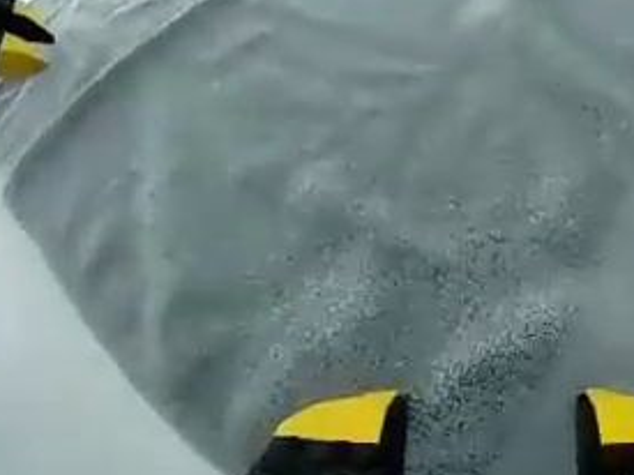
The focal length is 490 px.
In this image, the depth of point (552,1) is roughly 20.9 cm.
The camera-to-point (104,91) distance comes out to 26.0 cm.
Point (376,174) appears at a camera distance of 17.2 cm.
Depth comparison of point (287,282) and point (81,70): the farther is point (81,70).
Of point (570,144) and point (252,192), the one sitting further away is point (252,192).
